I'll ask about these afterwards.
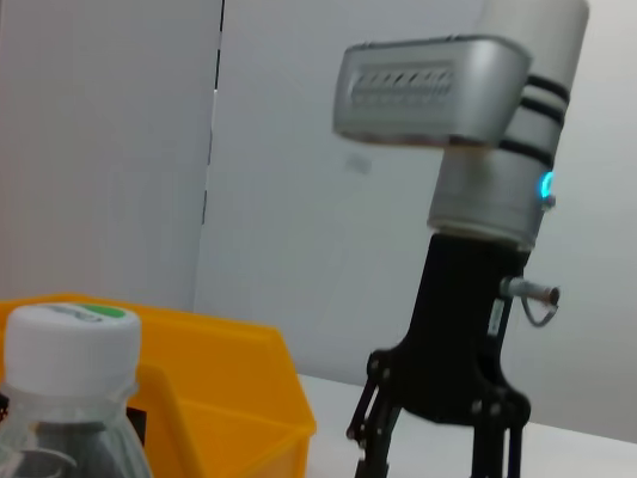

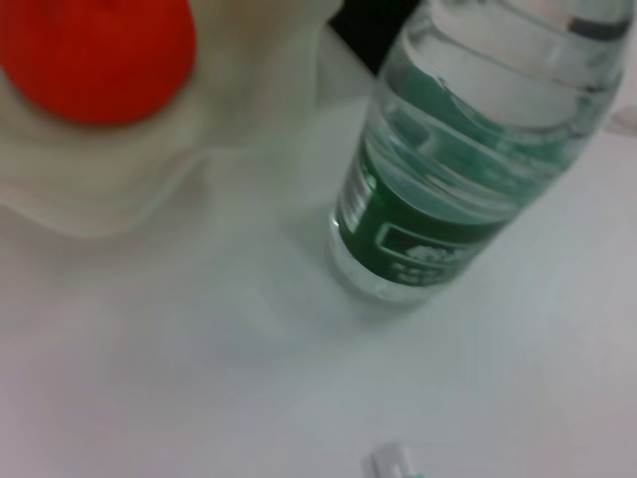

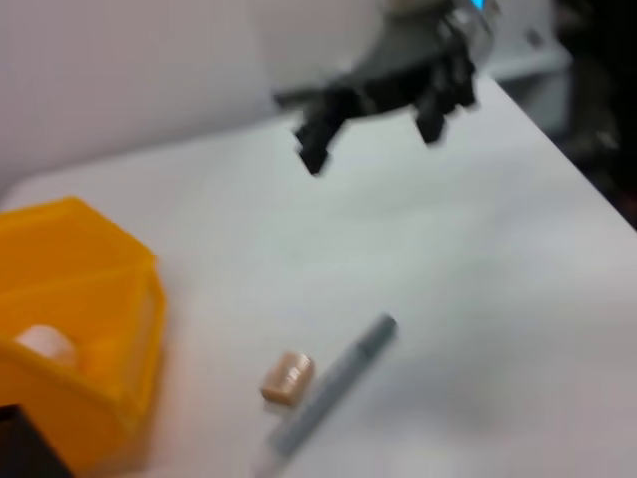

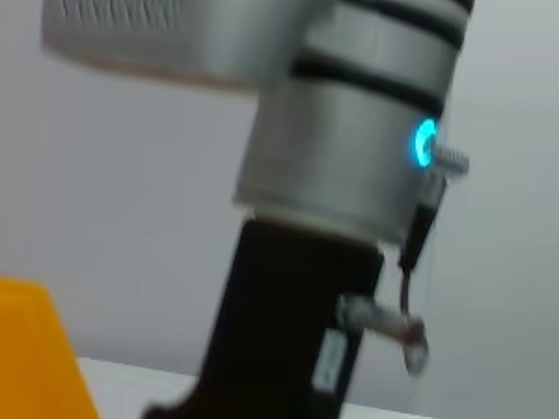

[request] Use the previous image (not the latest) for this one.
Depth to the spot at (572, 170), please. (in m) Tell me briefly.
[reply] Its depth is about 0.62 m.
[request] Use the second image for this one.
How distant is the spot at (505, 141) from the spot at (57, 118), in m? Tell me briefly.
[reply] Estimated: 0.20 m.
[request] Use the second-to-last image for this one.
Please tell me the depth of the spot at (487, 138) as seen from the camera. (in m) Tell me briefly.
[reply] 0.73 m.
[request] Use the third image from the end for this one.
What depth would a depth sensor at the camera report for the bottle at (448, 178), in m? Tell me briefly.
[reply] Its depth is about 0.16 m.
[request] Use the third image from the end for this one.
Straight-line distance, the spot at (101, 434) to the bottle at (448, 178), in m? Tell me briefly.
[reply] roughly 0.15 m
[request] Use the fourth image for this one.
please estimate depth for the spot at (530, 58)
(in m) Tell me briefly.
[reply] Around 2.55 m.
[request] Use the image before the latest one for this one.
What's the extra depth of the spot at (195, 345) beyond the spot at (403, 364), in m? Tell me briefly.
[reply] Something like 0.07 m.
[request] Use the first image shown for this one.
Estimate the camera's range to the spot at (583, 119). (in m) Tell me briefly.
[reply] Roughly 2.48 m from the viewpoint.
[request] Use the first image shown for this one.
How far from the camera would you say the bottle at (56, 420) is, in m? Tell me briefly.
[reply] 0.17 m from the camera.
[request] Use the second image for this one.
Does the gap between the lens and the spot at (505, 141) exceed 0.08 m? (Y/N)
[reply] Y
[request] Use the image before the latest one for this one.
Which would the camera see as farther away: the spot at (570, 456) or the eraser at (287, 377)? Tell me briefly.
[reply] The eraser at (287, 377), I'd say.
